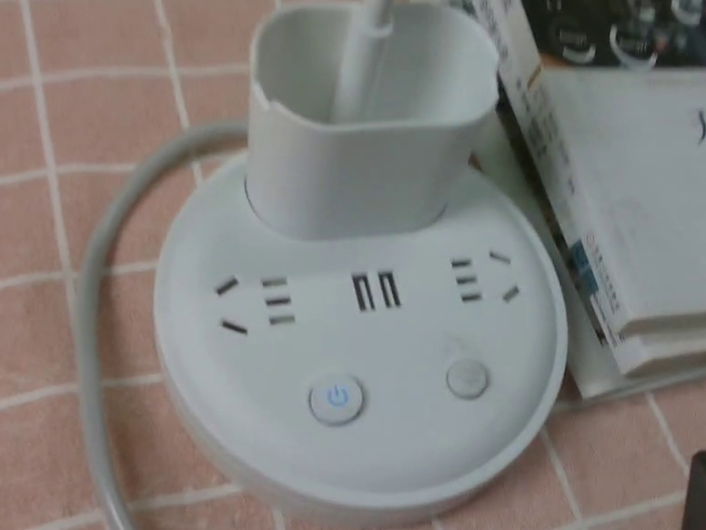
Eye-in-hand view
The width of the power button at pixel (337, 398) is 1.6 cm.
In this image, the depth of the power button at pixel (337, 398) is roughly 24.4 cm.
